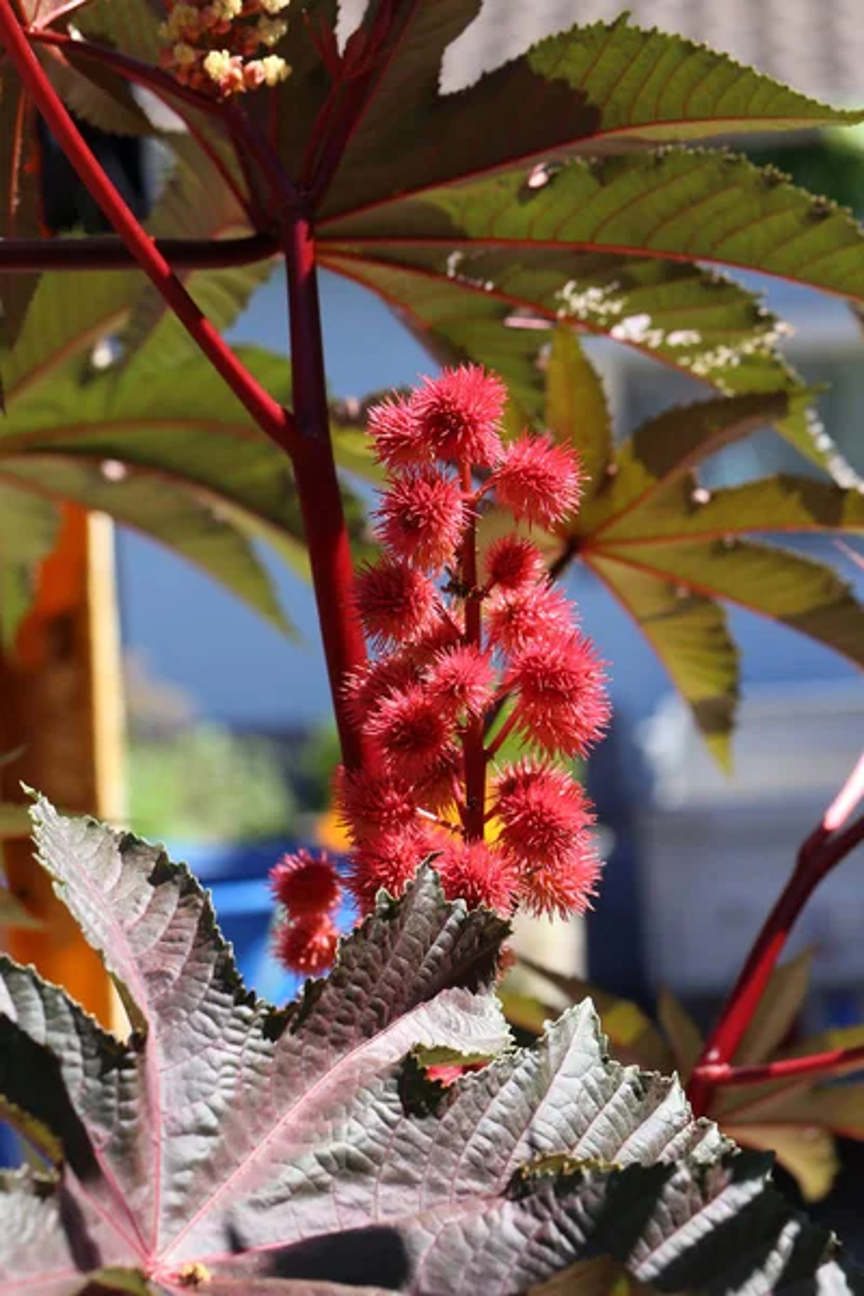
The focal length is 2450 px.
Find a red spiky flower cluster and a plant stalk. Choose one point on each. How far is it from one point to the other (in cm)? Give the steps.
Red spiky flower cluster: at (467, 668), depth ≈ 50.1 cm
Plant stalk: at (322, 480), depth ≈ 53.1 cm
Gap across the image ≈ 5.1 cm
Depth gap = 53.1 - 50.1 = 3.0 cm
Straight-line distance = √(gap across the image² + depth gap²) = √(5.1² + 3.0²) = 5.9 cm
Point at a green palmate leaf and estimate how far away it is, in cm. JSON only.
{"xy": [599, 305], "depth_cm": 69.6}
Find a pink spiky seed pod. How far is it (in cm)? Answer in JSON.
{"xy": [560, 694], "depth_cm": 51.4}
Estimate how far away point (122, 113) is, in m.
0.658
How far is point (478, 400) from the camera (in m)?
0.513
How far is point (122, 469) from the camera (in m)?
0.955
